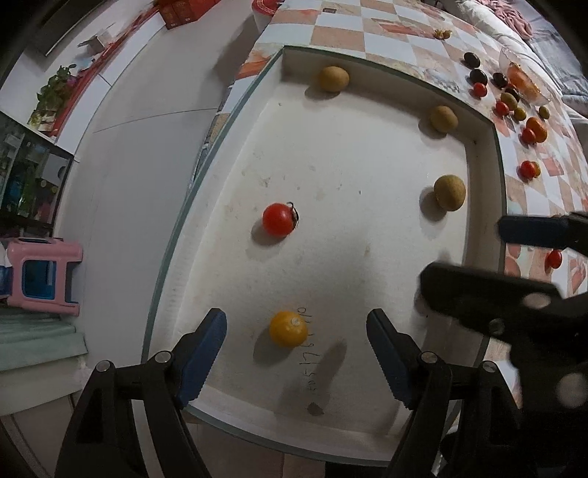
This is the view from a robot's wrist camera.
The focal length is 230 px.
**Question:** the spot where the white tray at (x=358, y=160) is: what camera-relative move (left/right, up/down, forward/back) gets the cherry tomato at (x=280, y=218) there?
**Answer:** 5.6 centimeters right, then 4.8 centimeters up, then 2.2 centimeters forward

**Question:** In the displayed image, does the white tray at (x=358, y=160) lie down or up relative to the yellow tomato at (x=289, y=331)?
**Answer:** up

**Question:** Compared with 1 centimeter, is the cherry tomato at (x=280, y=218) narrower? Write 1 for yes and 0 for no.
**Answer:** 0

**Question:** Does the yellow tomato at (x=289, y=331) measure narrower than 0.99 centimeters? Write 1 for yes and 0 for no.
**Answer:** 0

